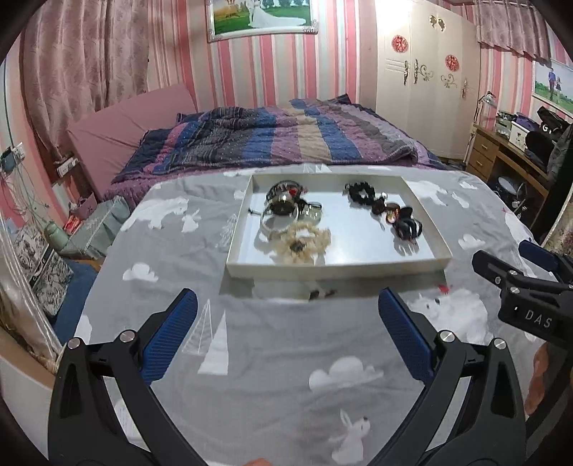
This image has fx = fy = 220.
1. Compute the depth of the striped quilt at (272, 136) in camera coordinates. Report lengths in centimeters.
138.4 cm
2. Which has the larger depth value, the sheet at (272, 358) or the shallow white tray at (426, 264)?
The shallow white tray
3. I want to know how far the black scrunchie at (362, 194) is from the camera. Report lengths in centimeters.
44.4 cm
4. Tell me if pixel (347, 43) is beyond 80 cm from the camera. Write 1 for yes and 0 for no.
1
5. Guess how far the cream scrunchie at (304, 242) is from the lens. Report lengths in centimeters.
32.4 cm
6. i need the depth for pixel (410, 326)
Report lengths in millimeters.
76 mm
